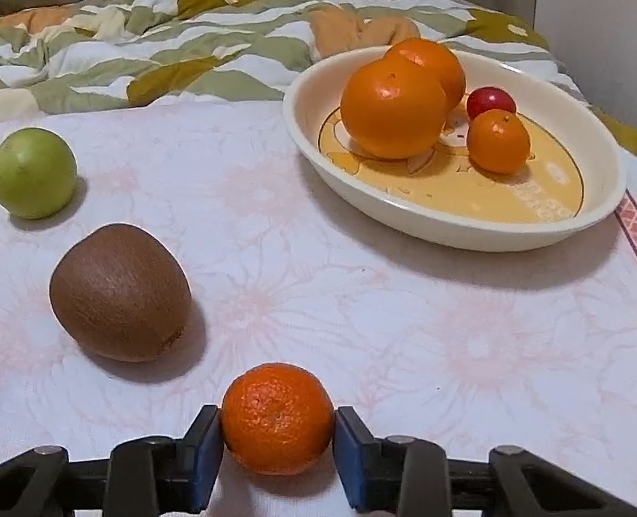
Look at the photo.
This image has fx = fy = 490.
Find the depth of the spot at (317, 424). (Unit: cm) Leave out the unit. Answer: 12.8
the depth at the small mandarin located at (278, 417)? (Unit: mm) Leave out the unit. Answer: 125
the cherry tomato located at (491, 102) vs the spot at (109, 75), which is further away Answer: spot at (109, 75)
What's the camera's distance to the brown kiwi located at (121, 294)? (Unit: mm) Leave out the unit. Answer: 170
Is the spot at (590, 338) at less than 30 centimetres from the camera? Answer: Yes.
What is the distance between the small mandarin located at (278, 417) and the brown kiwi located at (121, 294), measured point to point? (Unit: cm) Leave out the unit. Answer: 8.1
